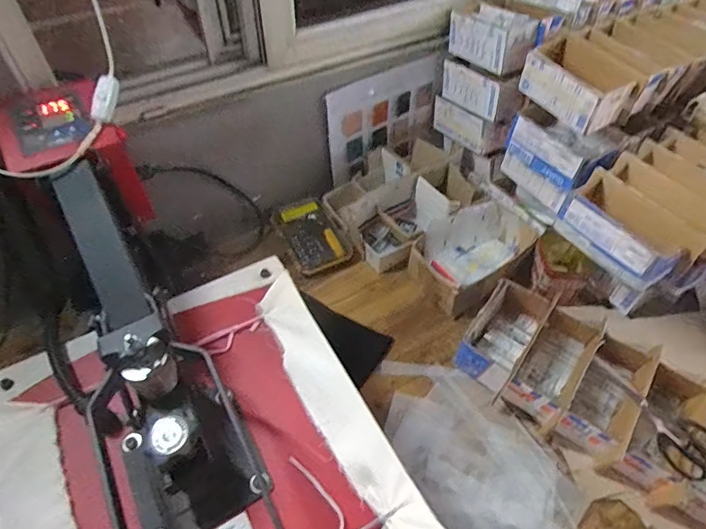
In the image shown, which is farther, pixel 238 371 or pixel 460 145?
pixel 460 145

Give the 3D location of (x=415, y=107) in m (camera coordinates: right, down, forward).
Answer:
(0.137, -0.344, 1.026)

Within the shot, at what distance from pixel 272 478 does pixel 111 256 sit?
38.8cm

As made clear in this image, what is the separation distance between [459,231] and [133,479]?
665mm

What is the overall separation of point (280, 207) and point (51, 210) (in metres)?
0.44

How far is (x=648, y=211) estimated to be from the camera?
2.229ft

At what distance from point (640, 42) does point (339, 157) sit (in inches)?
23.43

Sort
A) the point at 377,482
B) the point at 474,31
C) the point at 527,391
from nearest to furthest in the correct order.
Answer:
the point at 377,482, the point at 527,391, the point at 474,31

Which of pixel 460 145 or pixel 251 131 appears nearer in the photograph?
pixel 251 131

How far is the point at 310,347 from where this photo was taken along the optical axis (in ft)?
1.98

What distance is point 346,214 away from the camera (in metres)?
0.96

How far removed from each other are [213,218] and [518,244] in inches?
24.13

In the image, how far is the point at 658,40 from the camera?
85.2cm

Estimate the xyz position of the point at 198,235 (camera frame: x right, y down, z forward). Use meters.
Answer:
(-0.312, -0.058, 0.945)

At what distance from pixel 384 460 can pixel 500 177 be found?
2.249 feet

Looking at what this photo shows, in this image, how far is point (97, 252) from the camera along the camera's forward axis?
25.05 inches

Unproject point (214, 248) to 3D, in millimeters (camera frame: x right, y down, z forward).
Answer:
(-288, -33, 973)

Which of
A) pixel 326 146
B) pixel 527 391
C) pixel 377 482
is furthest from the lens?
pixel 326 146

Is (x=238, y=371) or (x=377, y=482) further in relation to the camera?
(x=238, y=371)

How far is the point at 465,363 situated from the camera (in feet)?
2.44

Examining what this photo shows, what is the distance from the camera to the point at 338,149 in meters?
0.99

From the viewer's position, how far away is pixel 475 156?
3.364ft

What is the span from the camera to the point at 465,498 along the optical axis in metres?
0.67
